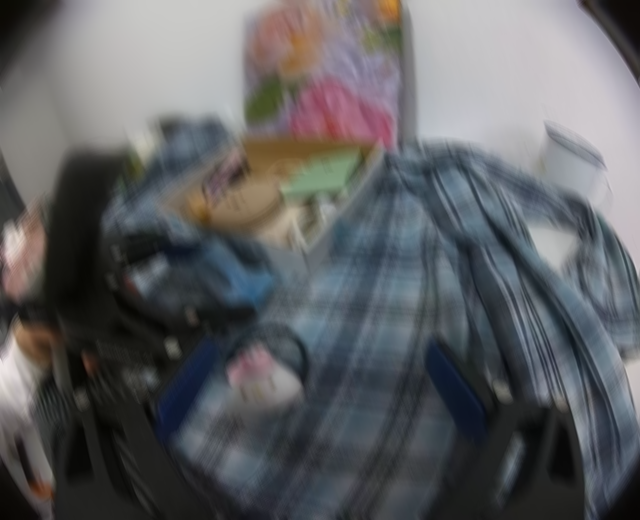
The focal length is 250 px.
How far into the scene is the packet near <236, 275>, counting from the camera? Around 169 millimetres
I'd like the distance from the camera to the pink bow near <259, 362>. Around 130 millimetres
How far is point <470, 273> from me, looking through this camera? Around 169 millimetres
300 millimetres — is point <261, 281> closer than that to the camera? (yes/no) Yes
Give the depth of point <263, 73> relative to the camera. Around 330 millimetres
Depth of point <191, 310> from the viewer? Around 131 millimetres
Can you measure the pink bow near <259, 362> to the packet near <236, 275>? Around 66 millimetres
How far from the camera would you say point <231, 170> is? Around 286 millimetres
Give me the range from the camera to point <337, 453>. Around 107 millimetres
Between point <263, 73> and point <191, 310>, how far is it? Around 421 millimetres
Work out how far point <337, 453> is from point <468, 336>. Around 102 millimetres
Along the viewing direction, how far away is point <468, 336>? Around 124 millimetres
